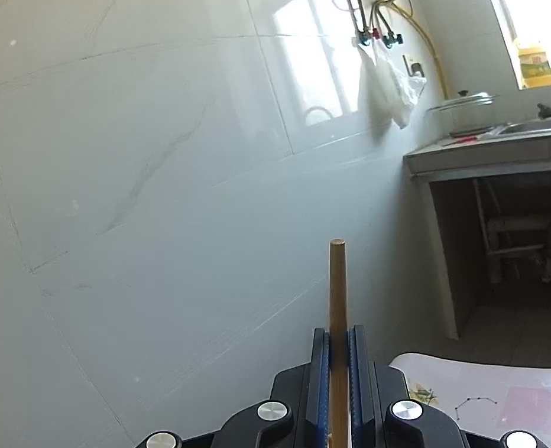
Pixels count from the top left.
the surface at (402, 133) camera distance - 112.9 centimetres
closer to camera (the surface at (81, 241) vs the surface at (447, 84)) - the surface at (81, 241)
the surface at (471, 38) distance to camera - 124.7 centimetres
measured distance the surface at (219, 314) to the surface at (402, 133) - 83.9 centimetres
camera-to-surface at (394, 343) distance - 103.8 centimetres
